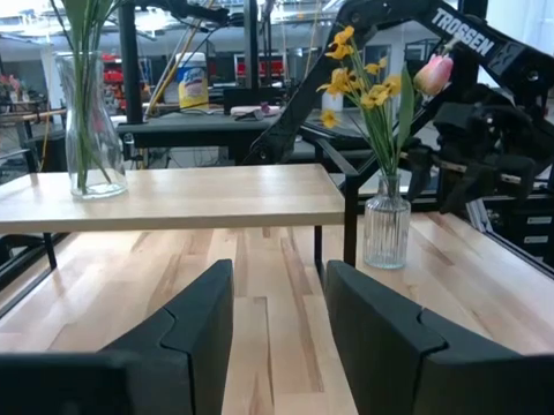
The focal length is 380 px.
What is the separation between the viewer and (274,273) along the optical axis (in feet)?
1.73

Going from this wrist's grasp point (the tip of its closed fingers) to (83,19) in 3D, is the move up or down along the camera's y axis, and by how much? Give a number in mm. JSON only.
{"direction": "up", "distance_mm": 195}

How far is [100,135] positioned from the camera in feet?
1.22

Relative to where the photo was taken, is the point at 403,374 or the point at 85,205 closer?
the point at 403,374

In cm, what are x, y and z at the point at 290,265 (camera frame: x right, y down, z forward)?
(1.8, 8.5, 55.1)

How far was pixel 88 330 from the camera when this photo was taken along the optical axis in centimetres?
40.3

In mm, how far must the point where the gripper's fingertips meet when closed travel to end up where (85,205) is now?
310

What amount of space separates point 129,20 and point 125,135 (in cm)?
32.4

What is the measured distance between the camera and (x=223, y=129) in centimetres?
104.5

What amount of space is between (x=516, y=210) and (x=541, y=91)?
1.038ft

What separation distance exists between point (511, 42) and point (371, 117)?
0.713 ft

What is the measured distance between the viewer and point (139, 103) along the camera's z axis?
3.604 ft

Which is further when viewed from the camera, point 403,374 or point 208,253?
point 208,253

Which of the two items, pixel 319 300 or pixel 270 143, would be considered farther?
pixel 270 143

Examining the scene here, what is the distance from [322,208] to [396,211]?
0.23 m

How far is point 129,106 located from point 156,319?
1158mm

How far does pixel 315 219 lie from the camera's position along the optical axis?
0.32m

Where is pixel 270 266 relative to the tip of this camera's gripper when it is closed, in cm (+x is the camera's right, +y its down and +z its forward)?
(-1.2, 6.7, 43.8)

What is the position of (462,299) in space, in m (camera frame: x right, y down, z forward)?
(0.221, 0.110, 0.464)

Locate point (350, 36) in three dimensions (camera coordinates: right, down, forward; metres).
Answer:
(0.100, -0.237, 0.526)

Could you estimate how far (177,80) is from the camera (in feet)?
4.66

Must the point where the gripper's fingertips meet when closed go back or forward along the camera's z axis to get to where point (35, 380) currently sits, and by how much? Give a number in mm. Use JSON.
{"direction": "back", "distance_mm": 77}

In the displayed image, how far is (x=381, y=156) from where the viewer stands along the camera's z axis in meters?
0.52

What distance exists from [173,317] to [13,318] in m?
0.48

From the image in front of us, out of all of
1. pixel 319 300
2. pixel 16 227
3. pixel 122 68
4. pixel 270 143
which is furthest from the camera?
pixel 122 68

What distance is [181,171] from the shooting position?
0.48 meters

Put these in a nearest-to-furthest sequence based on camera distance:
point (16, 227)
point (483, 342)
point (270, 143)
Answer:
point (483, 342) → point (16, 227) → point (270, 143)
